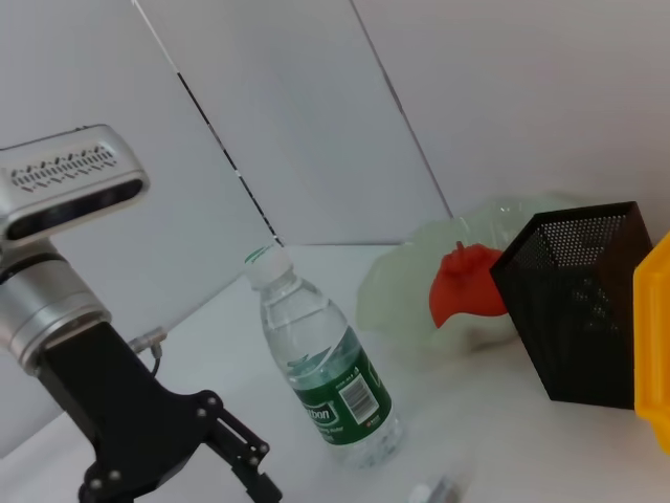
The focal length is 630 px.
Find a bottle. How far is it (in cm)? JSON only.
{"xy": [317, 351], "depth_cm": 43.6}
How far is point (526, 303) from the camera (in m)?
0.402
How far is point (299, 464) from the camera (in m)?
0.514
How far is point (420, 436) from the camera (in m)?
0.474
